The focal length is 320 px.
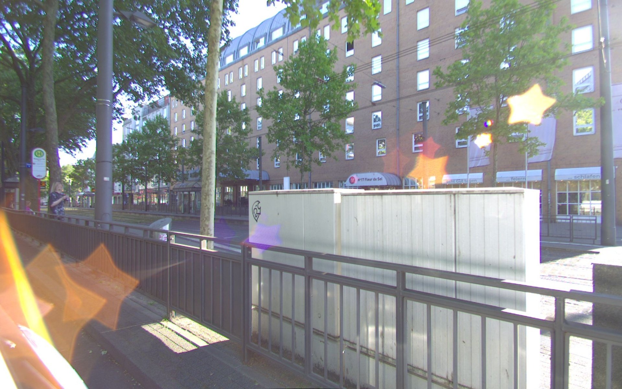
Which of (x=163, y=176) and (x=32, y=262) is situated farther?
(x=163, y=176)

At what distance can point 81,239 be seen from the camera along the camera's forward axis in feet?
21.0

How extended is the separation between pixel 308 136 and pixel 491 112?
386 inches

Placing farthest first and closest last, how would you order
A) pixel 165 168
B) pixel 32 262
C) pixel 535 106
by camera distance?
pixel 165 168
pixel 535 106
pixel 32 262

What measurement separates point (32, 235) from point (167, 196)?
5915 centimetres

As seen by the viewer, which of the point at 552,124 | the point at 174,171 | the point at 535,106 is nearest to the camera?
the point at 535,106

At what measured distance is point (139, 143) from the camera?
128 ft

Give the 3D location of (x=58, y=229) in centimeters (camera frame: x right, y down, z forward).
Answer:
(-592, 83, 771)

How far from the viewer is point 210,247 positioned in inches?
390

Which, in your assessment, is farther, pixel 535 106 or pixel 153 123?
pixel 153 123

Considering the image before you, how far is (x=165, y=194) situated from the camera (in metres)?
66.3

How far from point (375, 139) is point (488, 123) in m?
20.5

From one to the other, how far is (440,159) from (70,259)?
89.4 feet

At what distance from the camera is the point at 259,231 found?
17213 mm

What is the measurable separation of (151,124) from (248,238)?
105 feet

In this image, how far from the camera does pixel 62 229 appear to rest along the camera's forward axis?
747 cm

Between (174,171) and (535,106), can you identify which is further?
(174,171)

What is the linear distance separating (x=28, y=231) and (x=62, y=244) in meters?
5.11

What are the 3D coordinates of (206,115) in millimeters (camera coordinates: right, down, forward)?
(-1294, -980, 4207)

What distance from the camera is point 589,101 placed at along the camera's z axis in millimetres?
11210

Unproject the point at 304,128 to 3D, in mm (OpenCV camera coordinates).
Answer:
(-152, -4134, 21354)

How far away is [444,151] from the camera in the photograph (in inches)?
1101

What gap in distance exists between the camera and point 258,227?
20.3 metres
